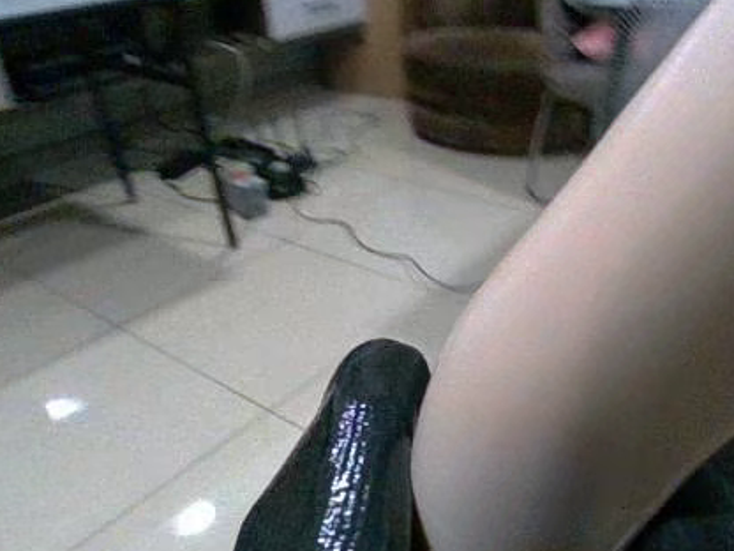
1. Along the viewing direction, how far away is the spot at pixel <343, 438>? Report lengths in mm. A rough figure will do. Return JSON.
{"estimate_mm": 64}
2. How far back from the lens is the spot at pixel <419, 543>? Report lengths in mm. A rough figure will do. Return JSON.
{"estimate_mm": 65}
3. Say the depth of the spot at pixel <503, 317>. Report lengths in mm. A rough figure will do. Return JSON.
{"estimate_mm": 61}
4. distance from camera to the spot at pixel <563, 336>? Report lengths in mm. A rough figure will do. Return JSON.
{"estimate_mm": 56}
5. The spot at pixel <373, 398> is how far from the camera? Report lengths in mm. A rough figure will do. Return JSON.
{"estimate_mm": 70}
